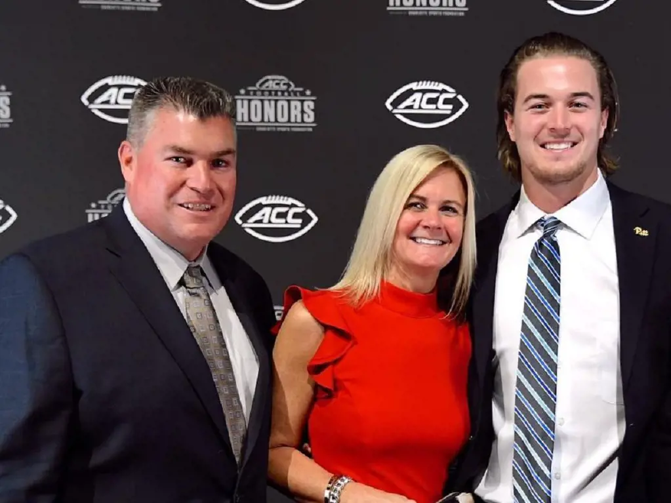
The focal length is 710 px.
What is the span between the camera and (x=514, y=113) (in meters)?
2.45

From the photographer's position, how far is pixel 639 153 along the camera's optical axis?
308 centimetres

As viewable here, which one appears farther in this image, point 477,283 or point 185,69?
point 185,69

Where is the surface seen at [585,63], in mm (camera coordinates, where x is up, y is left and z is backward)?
(621, -827, -2338)

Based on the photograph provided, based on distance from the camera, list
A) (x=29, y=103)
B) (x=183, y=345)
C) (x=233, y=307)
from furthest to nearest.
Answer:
(x=29, y=103) > (x=233, y=307) > (x=183, y=345)

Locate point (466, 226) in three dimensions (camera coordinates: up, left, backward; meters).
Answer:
(0.08, -0.43, -2.31)

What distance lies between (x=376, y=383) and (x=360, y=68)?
1.50 meters

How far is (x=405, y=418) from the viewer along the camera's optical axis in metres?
2.08

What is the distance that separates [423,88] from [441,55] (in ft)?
0.53

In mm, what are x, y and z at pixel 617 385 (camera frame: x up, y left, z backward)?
(-398, -838, -2099)

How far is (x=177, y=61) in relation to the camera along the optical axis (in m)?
3.00

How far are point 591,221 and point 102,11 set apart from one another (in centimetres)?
216

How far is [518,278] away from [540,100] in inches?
23.4

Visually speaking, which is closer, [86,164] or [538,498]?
[538,498]

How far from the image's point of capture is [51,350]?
1.60m

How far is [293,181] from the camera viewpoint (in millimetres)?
3057

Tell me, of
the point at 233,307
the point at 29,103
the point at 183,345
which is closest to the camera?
the point at 183,345

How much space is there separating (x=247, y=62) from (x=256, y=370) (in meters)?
1.50

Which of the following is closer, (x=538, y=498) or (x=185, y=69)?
(x=538, y=498)

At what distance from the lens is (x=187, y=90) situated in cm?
187

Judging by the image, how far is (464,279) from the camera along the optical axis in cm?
232

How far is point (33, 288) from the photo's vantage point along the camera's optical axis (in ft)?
5.35

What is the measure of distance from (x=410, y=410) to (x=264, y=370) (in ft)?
1.47
